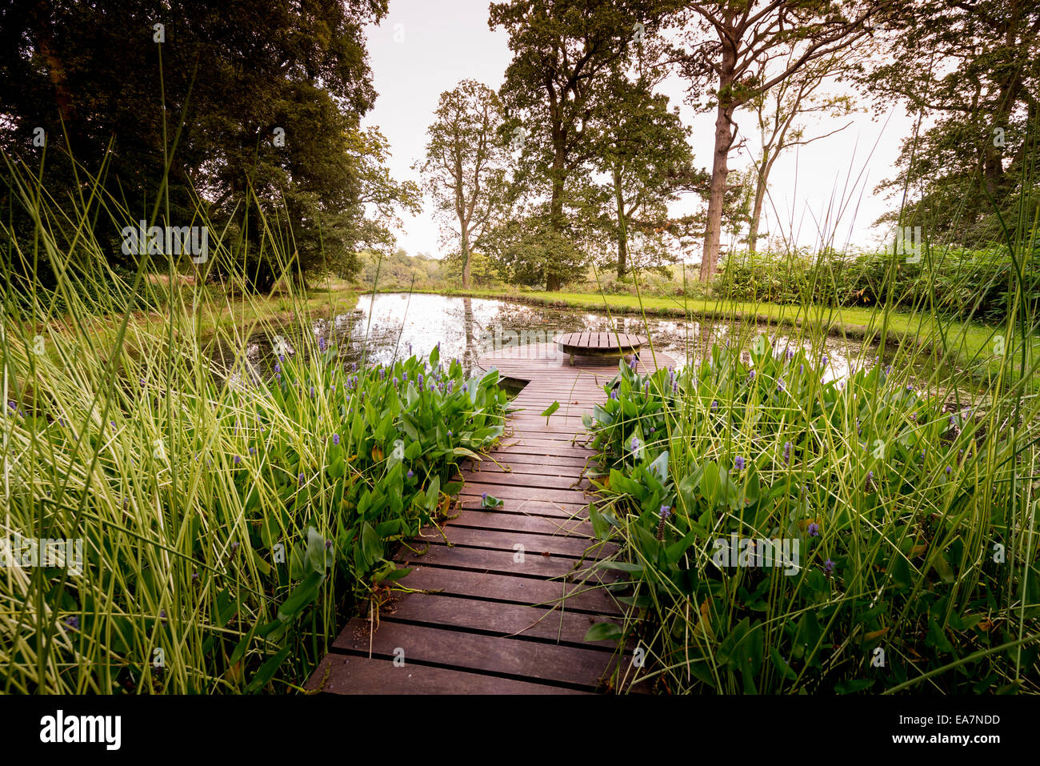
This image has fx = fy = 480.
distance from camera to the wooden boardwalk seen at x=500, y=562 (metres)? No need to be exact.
2.79 m
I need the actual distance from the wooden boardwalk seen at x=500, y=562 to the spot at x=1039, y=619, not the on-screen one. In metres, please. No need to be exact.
2.41 m
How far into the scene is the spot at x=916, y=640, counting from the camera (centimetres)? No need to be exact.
212 cm
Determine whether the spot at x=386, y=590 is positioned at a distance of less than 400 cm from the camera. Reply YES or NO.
YES
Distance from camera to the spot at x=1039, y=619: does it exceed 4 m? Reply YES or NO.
NO
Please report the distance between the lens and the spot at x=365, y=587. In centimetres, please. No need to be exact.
256 cm
